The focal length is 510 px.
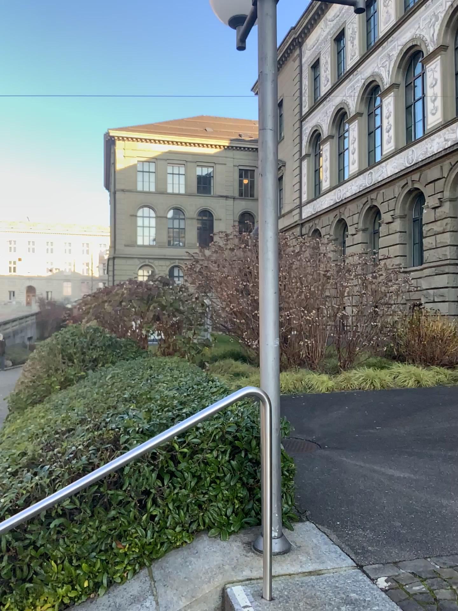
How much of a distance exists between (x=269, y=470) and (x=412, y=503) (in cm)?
167

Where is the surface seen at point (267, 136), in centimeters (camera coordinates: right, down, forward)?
(21, -88, 276)

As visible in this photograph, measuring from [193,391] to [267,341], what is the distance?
54.3 inches

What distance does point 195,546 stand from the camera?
2.93 m

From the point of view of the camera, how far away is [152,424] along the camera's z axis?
356 centimetres

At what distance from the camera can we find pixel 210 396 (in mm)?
3973

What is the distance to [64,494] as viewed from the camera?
90.1 inches

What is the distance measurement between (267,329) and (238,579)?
4.18 feet

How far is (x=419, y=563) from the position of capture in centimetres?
265

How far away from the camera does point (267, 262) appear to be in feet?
9.40

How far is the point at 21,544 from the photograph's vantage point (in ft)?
9.61

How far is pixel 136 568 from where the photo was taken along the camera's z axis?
2.95 meters

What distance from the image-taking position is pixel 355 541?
9.60ft

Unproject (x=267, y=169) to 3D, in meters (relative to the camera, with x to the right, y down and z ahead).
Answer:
(0.21, -0.71, 2.80)

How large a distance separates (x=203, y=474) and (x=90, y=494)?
26.5 inches

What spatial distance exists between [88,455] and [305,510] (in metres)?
1.48

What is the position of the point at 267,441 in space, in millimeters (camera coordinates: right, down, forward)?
(182, 663, 2377)
